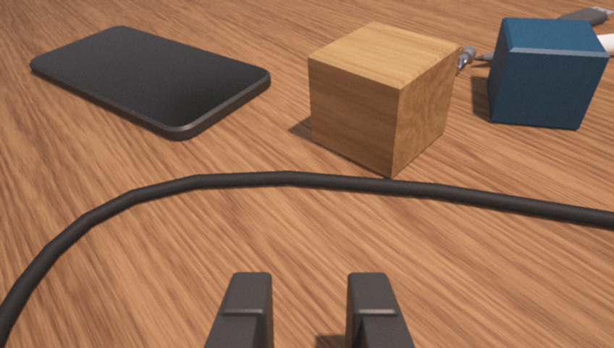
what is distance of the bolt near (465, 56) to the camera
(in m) about 0.250 m
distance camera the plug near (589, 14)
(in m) about 0.287 m
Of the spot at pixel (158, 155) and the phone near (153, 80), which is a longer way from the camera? the phone near (153, 80)
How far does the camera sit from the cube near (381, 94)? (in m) about 0.159 m
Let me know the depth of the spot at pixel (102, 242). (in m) about 0.163 m
